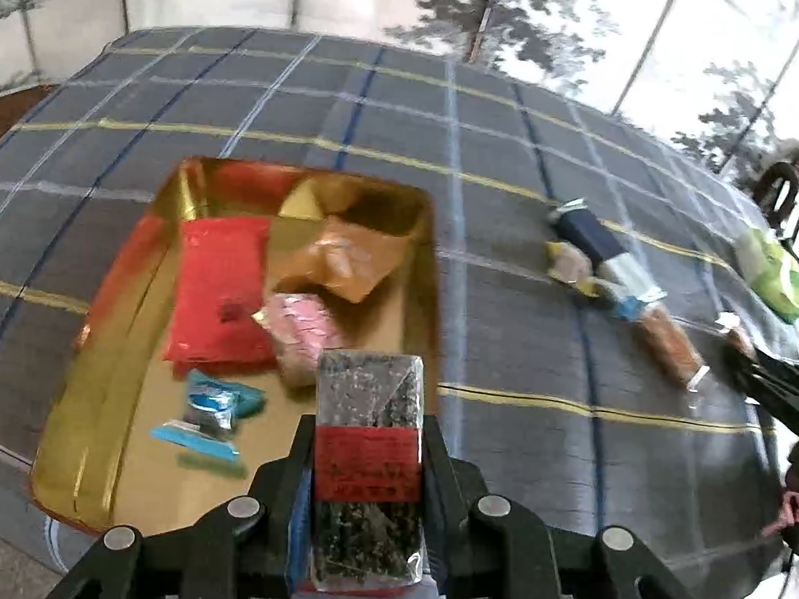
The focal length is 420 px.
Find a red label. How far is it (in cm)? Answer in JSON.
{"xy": [358, 462], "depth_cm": 9.5}
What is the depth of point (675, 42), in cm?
74.5
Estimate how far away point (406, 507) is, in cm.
9.3
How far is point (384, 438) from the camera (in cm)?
9.7
